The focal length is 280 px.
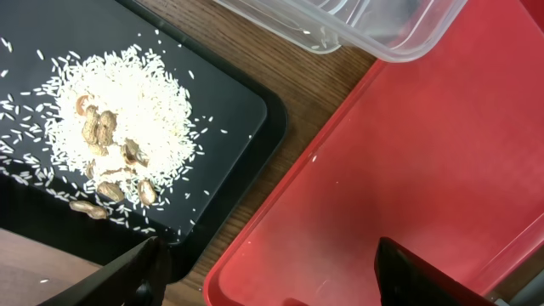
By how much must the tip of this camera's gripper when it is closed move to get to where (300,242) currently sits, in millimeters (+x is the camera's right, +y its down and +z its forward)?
(29, 56, 185)

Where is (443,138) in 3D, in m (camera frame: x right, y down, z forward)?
(0.163, -0.014, 0.261)

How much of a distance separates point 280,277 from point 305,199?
0.312 feet

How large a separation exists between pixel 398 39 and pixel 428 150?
110mm

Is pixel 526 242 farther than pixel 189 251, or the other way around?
pixel 526 242

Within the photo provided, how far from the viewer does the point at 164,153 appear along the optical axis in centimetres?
22.5

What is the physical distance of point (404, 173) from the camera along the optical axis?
0.27 m

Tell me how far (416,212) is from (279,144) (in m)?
0.17

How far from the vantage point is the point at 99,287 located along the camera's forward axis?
61 millimetres

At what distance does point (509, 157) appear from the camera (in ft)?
0.91

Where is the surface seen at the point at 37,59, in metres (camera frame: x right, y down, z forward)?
(-0.168, -0.067, 0.195)

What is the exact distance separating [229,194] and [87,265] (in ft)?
0.51

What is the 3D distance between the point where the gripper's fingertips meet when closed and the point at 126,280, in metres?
0.04

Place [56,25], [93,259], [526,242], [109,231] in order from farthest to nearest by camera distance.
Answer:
[526,242], [109,231], [93,259], [56,25]

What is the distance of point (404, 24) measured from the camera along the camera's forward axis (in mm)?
218

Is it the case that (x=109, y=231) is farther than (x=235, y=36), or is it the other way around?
(x=109, y=231)

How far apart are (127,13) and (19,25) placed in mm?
72

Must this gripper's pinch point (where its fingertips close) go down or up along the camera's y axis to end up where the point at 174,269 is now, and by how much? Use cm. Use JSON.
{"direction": "down", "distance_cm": 6.8}

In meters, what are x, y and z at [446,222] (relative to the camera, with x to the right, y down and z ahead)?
(0.189, 0.074, 0.296)

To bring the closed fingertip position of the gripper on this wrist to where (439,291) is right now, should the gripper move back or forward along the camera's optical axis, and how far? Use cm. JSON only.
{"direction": "back", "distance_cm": 3.6}

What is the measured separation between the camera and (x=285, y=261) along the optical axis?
0.29 m

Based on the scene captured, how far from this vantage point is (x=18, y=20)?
0.19m

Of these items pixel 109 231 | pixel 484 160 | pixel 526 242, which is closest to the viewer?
pixel 109 231

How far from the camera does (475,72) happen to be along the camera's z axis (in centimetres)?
24.2

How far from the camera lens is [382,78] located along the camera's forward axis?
0.765ft

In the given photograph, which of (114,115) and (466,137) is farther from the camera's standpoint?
(466,137)

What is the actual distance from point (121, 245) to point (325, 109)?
0.697ft
